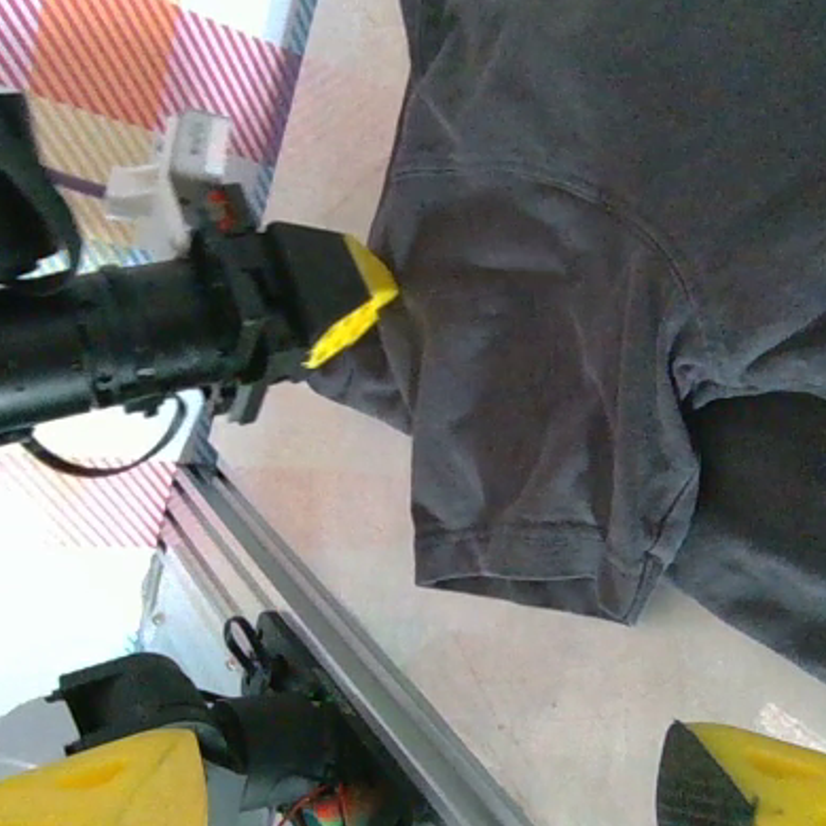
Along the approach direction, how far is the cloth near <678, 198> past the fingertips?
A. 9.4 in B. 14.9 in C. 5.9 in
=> A
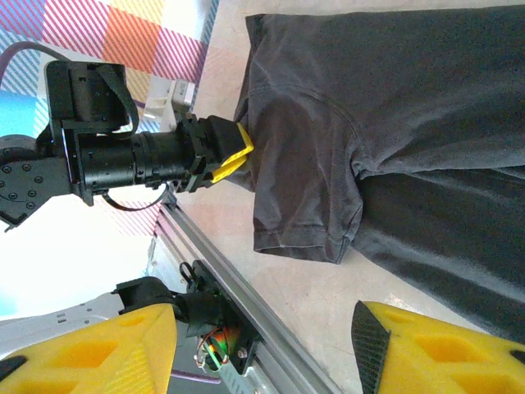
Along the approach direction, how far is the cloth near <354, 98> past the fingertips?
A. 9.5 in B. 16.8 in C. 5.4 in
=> A
